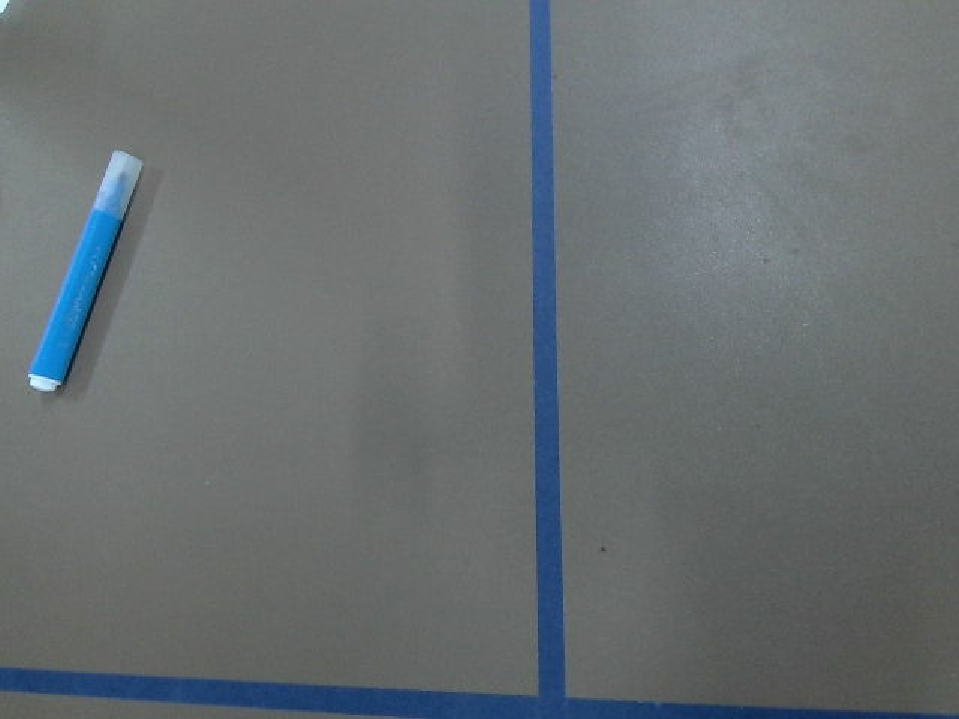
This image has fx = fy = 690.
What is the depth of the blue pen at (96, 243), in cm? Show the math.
Physical span ≈ 13.3 cm
Edge pixels: (42, 389), (130, 155)
Span in the image = sqrt((130 - 42)^2 + (389 - 155)^2) = 250 px
Distance = focal length * physical span / span in the image = 690 * 13.3 / 250 = 36.7 cm
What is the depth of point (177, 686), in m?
0.297
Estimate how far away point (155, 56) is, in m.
0.408
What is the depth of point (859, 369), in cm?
25.8
